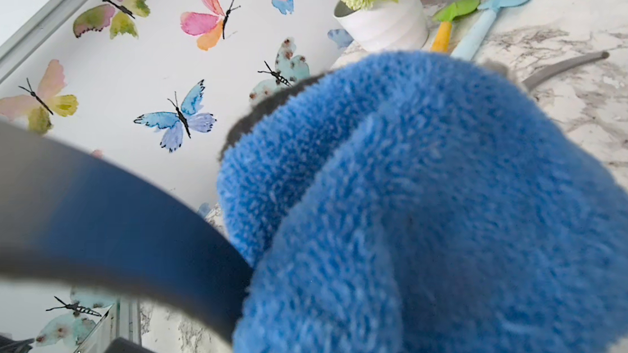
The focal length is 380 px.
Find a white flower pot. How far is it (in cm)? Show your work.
Location: (389, 26)
Opposite edges: (346, 30), (424, 18)
Apparent size = √((424 - 346)² + (30 - 18)²) = 79 px
Real size ≈ 12.0 cm
Depth = focal length × real size / apparent size = 380 × 12.0 / 79 = 57.7 cm
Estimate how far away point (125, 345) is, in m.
0.15
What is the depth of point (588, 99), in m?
0.35
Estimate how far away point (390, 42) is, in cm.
57.4
